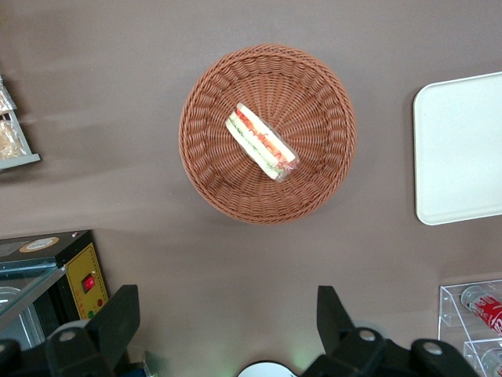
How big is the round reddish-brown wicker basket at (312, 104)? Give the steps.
Physical size ~ 29.0 cm
Edge pixels: (267, 45), (267, 223)
Size in the image = 223 - 45 = 178 px
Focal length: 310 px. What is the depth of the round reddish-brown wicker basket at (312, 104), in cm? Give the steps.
Depth = focal length * physical size / size in the image = 310 * 29.0 / 178 = 50.5 cm
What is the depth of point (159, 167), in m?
0.569
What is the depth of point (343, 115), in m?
0.495
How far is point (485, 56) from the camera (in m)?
0.519
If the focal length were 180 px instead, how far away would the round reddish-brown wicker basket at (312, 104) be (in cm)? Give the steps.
Depth = focal length * physical size / size in the image = 180 * 29.0 / 178 = 29.3 cm
